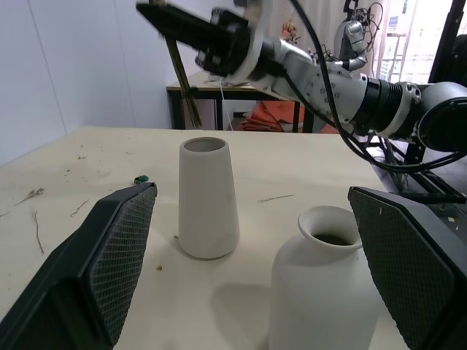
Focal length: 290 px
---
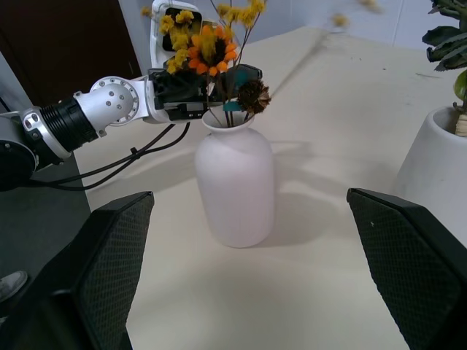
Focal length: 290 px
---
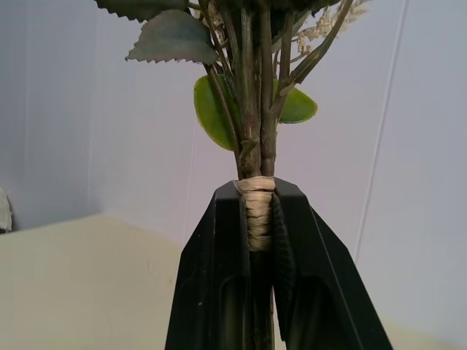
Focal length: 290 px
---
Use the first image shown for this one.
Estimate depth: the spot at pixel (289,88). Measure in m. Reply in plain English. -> The camera sees the spot at pixel (289,88) at a depth of 0.329 m.
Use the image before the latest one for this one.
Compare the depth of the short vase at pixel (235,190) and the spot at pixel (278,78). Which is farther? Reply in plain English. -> Of the two, the short vase at pixel (235,190) and the spot at pixel (278,78), the farther is the spot at pixel (278,78).
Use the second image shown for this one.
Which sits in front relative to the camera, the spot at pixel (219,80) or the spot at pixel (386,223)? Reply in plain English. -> Out of the spot at pixel (219,80) and the spot at pixel (386,223), closest to the camera is the spot at pixel (386,223).
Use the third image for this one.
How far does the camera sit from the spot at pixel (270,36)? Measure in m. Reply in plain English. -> The range from the camera to the spot at pixel (270,36) is 0.091 m.
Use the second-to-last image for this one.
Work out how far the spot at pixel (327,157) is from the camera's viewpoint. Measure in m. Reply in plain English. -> The image puts the spot at pixel (327,157) at a depth of 0.416 m.
